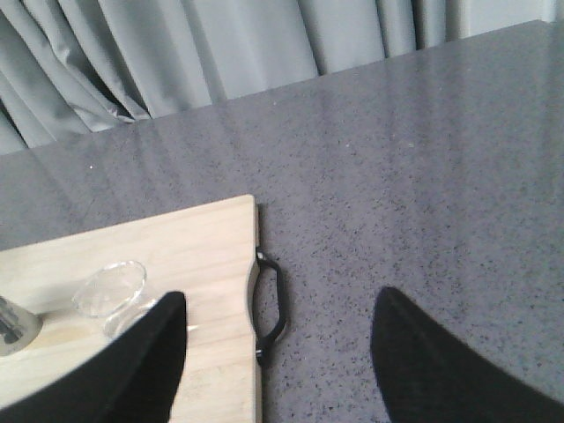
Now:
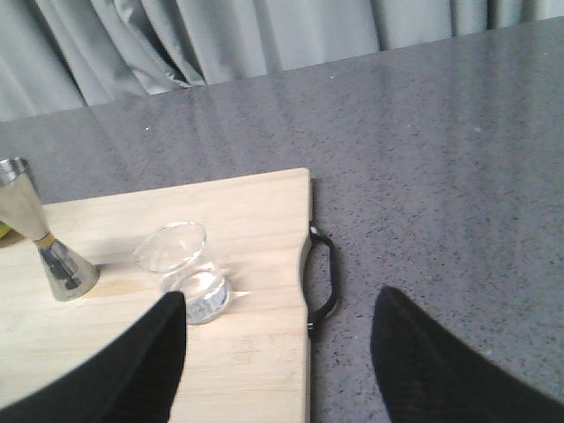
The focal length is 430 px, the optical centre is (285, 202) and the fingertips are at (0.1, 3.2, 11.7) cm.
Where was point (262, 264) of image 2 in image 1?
[209, 296]
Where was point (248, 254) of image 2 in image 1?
[194, 287]
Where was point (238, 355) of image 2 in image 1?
[187, 392]
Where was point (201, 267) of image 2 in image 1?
[145, 305]
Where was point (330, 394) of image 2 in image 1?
[281, 419]
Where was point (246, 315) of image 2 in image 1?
[194, 350]
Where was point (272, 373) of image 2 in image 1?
[222, 405]
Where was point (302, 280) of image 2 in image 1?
[251, 307]
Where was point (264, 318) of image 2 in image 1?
[213, 351]
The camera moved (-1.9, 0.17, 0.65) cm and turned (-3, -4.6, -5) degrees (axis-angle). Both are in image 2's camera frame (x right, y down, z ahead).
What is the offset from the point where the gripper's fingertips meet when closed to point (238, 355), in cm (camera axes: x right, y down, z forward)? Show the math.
Match in image 1: (187, 392)
Lens distortion: small
With the camera's turn undone = (187, 392) rotated by (3, 4.6, 5) degrees = (210, 356)
Shift in x = 210 − 238 = -28 px
Pixels from centre = 210 − 285 = -75 px
Depth = (focal length × move right − pixels from centre × move ahead) ÷ shift = (430 × (-1.9) − (-75) × 0.65) ÷ (-28) = (-817 − (-48.75)) ÷ (-28) = -768.25 ÷ (-28) = 27.4 cm
Right of the camera = (x − centre x) × depth ÷ focal length = (238 − 285) × 27.4 ÷ 430 = -3.0 cm
Down from the camera = (y − centre y) × depth ÷ focal length = (355 − 202) × 27.4 ÷ 430 = 9.7 cm
From the fingertips = (right, down, depth) − fingertips = (-3.0, 9.7, 27.4) − (0.1, 3.2, 11.7) = (-3.1, 6.5, 15.7) cm
Between the fingers? no
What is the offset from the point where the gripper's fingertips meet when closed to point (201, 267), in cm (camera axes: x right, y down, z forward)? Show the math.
Match in image 1: (145, 305)
Lens distortion: small
With the camera's turn undone = (145, 305) rotated by (3, 4.6, 5) degrees = (176, 269)
Shift in x = 176 − 201 = -25 px
Pixels from centre = 176 − 285 = -109 px
Depth = (focal length × move right − pixels from centre × move ahead) ÷ shift = (430 × (-1.9) − (-109) × 0.65) ÷ (-25) = (-817 − (-70.85)) ÷ (-25) = -746.15 ÷ (-25) = 29.8 cm
Right of the camera = (x − centre x) × depth ÷ focal length = (201 − 285) × 29.8 ÷ 430 = -5.8 cm
Down from the camera = (y − centre y) × depth ÷ focal length = (267 − 202) × 29.8 ÷ 430 = 4.5 cm
From the fingertips = (right, down, depth) − fingertips = (-5.8, 4.5, 29.8) − (0.1, 3.2, 11.7) = (-5.9, 1.3, 18.1) cm
Between the fingers? no
